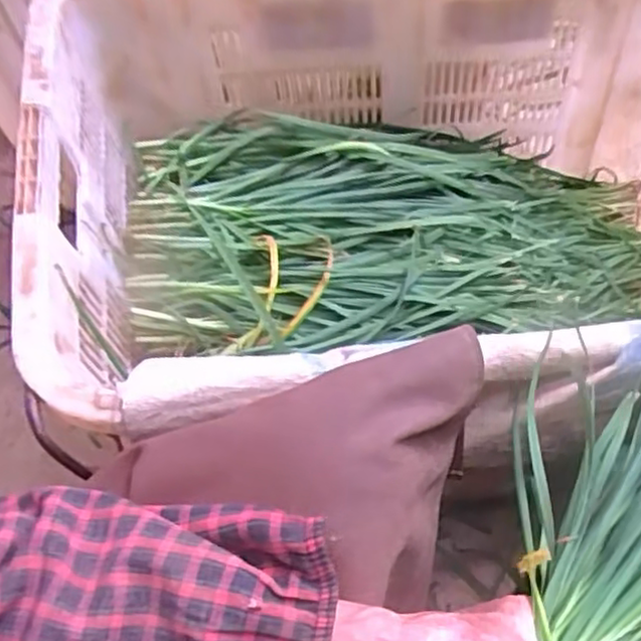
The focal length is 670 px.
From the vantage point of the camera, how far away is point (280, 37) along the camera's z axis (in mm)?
805

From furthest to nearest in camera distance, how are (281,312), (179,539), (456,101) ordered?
(456,101)
(281,312)
(179,539)

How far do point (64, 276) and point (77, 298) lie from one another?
0.03 metres

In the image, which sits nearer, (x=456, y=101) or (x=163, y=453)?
(x=163, y=453)

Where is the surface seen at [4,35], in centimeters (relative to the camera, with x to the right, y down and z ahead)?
(-30.4, -27.6, 85.2)

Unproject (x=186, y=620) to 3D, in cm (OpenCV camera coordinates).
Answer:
(-6.4, 15.0, 33.5)

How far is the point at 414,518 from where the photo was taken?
40.7cm

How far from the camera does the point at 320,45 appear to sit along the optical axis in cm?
81.2

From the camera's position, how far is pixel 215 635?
0.33 meters

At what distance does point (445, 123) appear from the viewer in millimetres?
881

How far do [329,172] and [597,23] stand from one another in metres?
0.35

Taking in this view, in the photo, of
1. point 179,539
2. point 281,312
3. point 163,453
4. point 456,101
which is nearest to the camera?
point 179,539

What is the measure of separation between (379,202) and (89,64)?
0.941 ft

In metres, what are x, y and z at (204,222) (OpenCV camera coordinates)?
(-0.099, -0.084, 0.716)

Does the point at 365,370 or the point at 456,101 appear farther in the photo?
the point at 456,101

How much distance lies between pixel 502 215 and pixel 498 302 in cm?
14.2

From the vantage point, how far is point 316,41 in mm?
809

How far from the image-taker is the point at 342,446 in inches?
15.41

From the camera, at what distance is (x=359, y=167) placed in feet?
2.58

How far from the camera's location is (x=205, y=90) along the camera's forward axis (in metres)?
0.84

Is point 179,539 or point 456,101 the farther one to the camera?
point 456,101

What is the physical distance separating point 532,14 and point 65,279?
1.801ft

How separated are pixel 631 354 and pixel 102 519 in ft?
1.20
